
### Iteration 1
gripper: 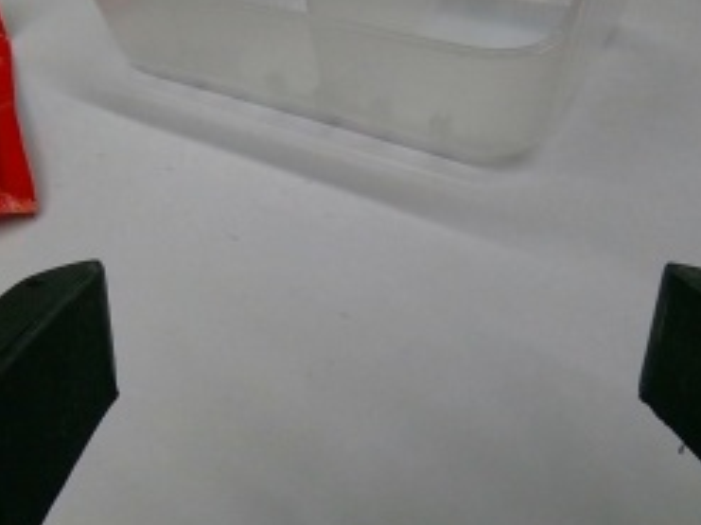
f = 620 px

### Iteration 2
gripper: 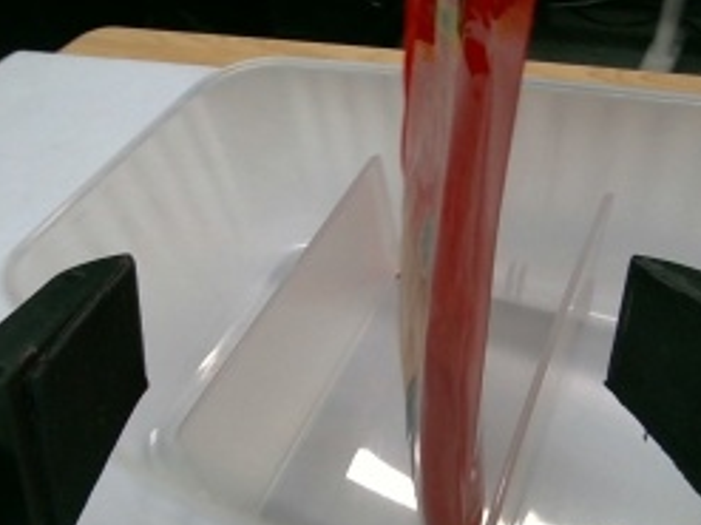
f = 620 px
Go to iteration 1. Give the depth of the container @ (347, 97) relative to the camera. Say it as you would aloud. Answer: twenty-four centimetres
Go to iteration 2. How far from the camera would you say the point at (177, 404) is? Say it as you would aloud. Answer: twenty-four centimetres
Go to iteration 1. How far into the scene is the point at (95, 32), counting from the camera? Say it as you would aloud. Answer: thirty-three centimetres
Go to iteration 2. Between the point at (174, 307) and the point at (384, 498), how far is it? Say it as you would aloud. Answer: ten centimetres
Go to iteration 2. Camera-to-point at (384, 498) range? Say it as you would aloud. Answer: twenty centimetres
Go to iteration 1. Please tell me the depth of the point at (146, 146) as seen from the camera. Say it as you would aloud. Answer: twenty-six centimetres
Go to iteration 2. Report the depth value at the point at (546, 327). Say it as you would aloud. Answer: twenty-four centimetres
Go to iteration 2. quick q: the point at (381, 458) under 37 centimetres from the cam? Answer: yes
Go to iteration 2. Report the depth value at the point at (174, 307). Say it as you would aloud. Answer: twenty-three centimetres
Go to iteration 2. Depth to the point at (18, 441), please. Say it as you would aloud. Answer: six centimetres
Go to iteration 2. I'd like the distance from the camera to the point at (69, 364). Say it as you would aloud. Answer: seven centimetres
